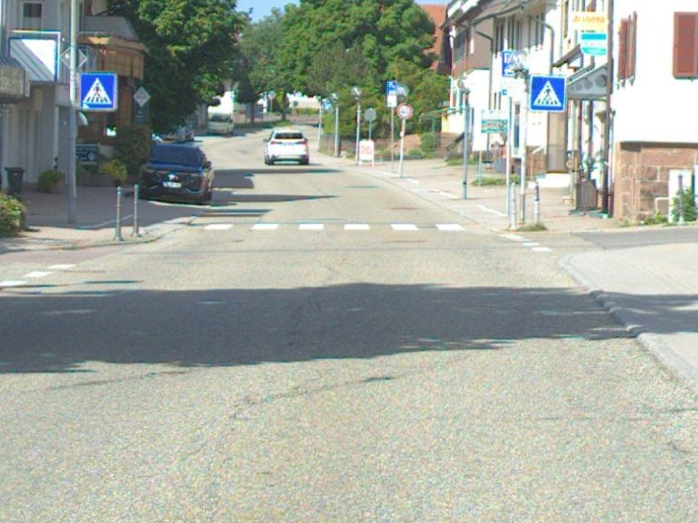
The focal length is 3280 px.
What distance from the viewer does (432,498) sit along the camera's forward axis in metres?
15.2

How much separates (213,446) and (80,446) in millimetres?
716

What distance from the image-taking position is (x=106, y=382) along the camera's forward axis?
2309cm

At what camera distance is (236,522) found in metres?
14.2

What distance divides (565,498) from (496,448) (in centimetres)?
252

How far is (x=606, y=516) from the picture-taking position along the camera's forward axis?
14420 mm

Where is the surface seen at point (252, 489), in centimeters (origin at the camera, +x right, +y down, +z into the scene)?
(-46, 107, 1562)

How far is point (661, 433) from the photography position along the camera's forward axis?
19.1 m

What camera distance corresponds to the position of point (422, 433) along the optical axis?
743 inches

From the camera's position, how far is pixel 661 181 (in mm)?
69961

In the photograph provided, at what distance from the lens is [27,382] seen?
75.3 ft

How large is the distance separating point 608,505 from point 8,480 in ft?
9.92

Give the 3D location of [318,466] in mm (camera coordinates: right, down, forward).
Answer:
(-157, 1039, 16813)

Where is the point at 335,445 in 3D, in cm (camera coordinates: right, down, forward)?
(-8, 101, 1817)

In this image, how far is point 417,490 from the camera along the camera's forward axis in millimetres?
15461
